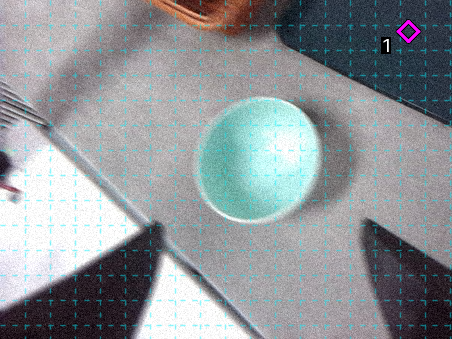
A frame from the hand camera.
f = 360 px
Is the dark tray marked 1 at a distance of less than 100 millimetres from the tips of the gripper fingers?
No.
